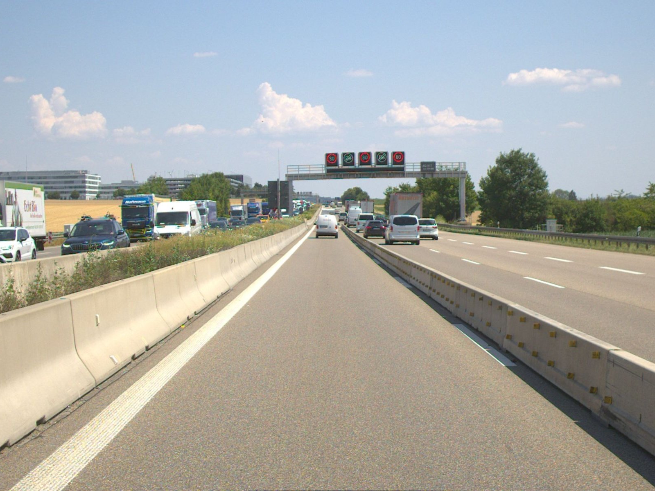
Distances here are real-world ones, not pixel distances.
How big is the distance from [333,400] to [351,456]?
278 centimetres

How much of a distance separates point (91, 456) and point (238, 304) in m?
16.0

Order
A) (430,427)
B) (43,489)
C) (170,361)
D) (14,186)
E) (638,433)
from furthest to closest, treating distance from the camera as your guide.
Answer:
(14,186), (170,361), (430,427), (638,433), (43,489)

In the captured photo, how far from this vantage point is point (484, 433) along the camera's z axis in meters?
10.1

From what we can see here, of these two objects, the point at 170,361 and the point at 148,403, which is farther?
the point at 170,361

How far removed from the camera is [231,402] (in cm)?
1175

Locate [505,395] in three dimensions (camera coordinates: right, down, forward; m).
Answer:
(1.55, 1.30, 12.23)

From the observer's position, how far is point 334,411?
11168mm

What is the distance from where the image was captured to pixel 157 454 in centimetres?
914

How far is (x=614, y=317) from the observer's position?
2241cm

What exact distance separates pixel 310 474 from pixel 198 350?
312 inches

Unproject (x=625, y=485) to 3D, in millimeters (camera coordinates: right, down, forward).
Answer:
(1739, 1391, 8187)

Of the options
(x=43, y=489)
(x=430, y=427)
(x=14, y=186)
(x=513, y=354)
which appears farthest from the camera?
(x=14, y=186)

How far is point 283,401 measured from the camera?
1177cm

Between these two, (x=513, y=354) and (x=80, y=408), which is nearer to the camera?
(x=80, y=408)

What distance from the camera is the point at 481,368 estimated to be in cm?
1448

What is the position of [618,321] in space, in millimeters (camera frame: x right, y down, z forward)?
(4428, 1148, 21283)

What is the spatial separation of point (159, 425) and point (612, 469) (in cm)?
349

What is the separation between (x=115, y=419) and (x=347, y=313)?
12266 millimetres

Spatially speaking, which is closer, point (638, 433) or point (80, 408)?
point (638, 433)

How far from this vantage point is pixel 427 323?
20290 millimetres

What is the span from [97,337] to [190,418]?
8.81 feet

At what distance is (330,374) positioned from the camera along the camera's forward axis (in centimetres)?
1381
